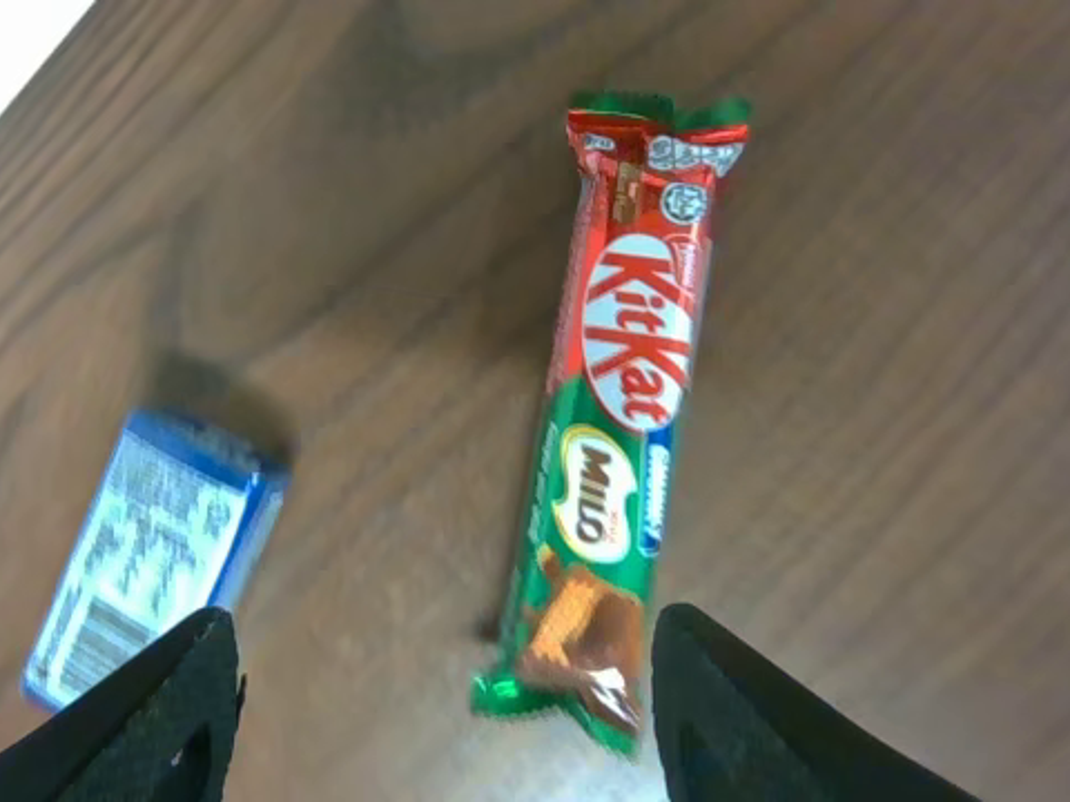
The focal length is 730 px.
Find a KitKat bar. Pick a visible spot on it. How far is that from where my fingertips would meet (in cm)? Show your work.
Where the fingertips would meet: at (435, 663), depth ≈ 9.5 cm
KitKat bar: at (616, 424), depth ≈ 15.0 cm
Forward = object depth - fingertip depth = 15.0 - 9.5 = 5.5 cm
Right of the fingertips ≈ 3.7 cm
Down from the fingertips ≈ -2.9 cm
Straight-line distance = sqrt(forward^2 + right^2 + down^2) = sqrt(5.5^2 + 3.7^2 + (-2.9)^2) = 7.2 cm
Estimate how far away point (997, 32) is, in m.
0.153
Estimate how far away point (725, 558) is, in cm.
16.2
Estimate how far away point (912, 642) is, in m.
0.153
